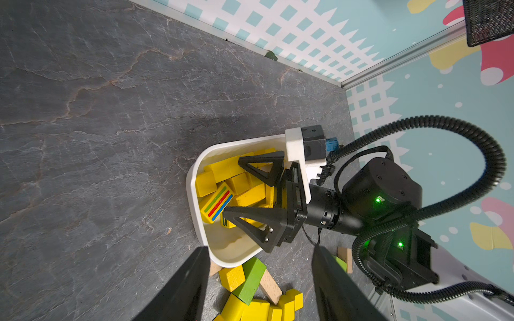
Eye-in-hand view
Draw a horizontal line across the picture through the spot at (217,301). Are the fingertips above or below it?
above
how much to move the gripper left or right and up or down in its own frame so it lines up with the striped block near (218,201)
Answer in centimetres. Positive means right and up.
(-6.4, -9.8)
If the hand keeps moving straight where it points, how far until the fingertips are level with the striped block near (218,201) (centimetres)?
15.8
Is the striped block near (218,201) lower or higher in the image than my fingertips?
higher
